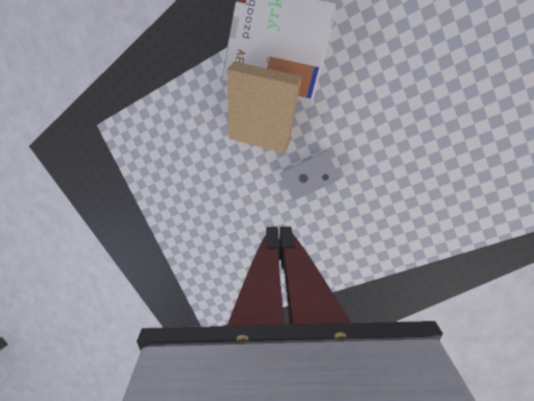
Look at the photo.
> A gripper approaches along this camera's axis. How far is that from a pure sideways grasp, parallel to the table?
74 degrees
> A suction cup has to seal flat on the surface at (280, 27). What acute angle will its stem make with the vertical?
0 degrees
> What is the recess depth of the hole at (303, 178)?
1 cm
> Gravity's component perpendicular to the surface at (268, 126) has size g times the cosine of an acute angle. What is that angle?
35 degrees
